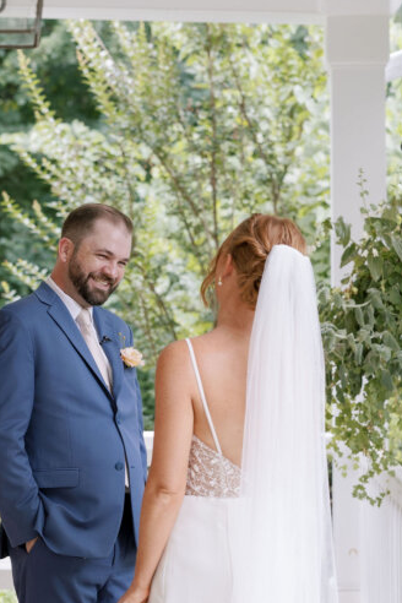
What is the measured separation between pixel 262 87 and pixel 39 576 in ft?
23.3

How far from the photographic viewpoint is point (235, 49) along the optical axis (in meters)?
9.91

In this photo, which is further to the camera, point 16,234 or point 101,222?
point 16,234

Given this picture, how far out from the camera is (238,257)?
9.47ft

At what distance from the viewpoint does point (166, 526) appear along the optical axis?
284cm

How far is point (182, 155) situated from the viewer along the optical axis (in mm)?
10158

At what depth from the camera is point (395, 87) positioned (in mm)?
11516

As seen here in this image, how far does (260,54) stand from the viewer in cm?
998

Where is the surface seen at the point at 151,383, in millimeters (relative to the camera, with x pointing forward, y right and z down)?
(11526, -446, 731)

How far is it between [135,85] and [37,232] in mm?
1388

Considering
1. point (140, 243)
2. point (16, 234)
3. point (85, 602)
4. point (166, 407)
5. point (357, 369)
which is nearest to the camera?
point (166, 407)

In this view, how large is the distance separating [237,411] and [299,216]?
7.21 metres

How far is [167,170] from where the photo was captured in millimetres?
10172

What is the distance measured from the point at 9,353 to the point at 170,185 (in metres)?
6.92

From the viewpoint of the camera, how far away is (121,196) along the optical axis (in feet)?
33.6

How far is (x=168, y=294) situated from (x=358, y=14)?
4.52 meters

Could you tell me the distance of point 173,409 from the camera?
9.27 feet

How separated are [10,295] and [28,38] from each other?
748 centimetres

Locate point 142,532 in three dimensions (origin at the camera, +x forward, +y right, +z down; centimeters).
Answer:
(286, -13, 52)

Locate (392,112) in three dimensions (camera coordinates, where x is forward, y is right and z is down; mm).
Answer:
(11439, 1679, -1654)

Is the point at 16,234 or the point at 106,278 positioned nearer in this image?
the point at 106,278

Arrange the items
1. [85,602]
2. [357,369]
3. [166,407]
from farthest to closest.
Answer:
[357,369], [85,602], [166,407]

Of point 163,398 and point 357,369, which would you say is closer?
point 163,398
